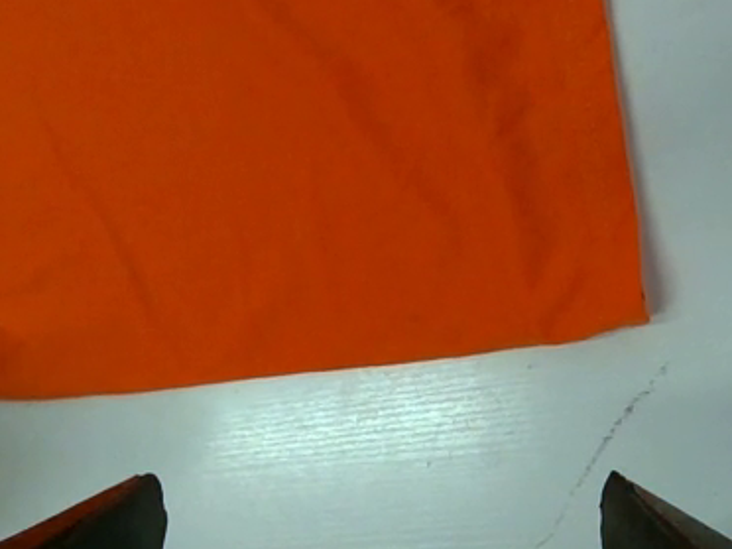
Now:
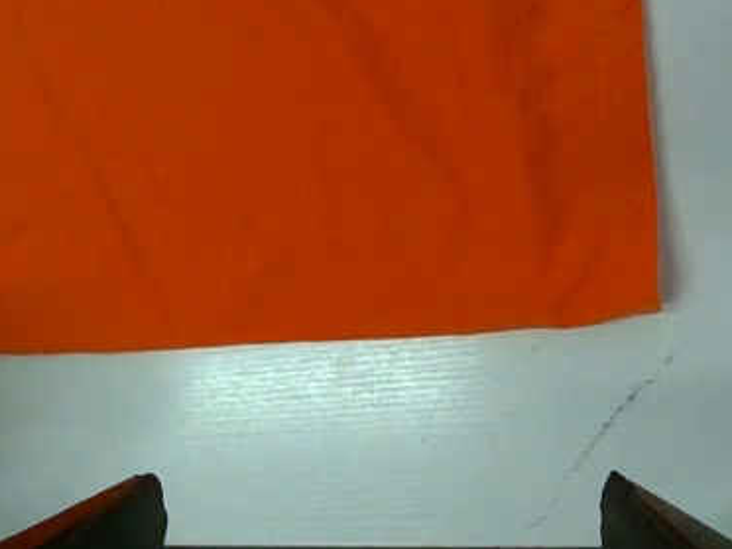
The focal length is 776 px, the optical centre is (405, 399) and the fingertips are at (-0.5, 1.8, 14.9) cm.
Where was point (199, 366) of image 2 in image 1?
[212, 403]
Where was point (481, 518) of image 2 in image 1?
[489, 539]
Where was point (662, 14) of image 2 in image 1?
[629, 37]
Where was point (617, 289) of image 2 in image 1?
[605, 304]
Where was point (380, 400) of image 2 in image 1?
[384, 426]
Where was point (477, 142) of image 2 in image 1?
[460, 171]
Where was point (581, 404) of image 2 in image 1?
[580, 419]
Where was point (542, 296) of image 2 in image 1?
[531, 314]
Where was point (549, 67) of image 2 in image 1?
[525, 95]
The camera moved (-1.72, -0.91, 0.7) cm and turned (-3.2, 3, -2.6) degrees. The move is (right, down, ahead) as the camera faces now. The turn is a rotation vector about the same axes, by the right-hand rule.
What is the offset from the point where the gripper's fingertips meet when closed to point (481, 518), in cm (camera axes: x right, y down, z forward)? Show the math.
In image 1: (489, 539)
Lens distortion: small
With the camera's turn undone = (489, 539) rotated by (3.2, -3, 2.6) degrees = (442, 497)
Shift in x = 442 − 481 = -39 px
Pixels from centre = 442 − 405 = 37 px
Depth = (focal length × move right − pixels from centre × move ahead) ÷ shift = (776 × (-1.72) − 37 × 0.7) ÷ (-39) = (-1334.72 − 25.9) ÷ (-39) = -1360.62 ÷ (-39) = 34.9 cm
Right of the camera = (x − centre x) × depth ÷ focal length = (481 − 405) × 34.9 ÷ 776 = 3.4 cm
Down from the camera = (y − centre y) × depth ÷ focal length = (518 − 399) × 34.9 ÷ 776 = 5.4 cm
From the fingertips = (right, down, depth) − fingertips = (3.4, 5.4, 34.9) − (-0.5, 1.8, 14.9) = (3.9, 3.6, 20.0) cm
Between the fingers? no
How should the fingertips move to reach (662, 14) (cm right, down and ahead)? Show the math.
In image 1: (629, 37)
Lens distortion: small
With the camera's turn undone = (629, 37) rotated by (3.2, -3, 2.6) degrees = (608, -2)
Shift in x = 608 − 662 = -54 px
Pixels from centre = 608 − 405 = 203 px
Depth = (focal length × move right − pixels from centre × move ahead) ÷ shift = (776 × (-1.72) − 203 × 0.7) ÷ (-54) = (-1334.72 − 142.1) ÷ (-54) = -1476.82 ÷ (-54) = 27.3 cm
Right of the camera = (x − centre x) × depth ÷ focal length = (662 − 405) × 27.3 ÷ 776 = 9.0 cm
Down from the camera = (y − centre y) × depth ÷ focal length = (14 − 399) × 27.3 ÷ 776 = -13.5 cm
From the fingertips = (right, down, depth) − fingertips = (9.0, -13.5, 27.3) − (-0.5, 1.8, 14.9) = (9.5, -15.3, 12.4) cm
Between the fingers? no
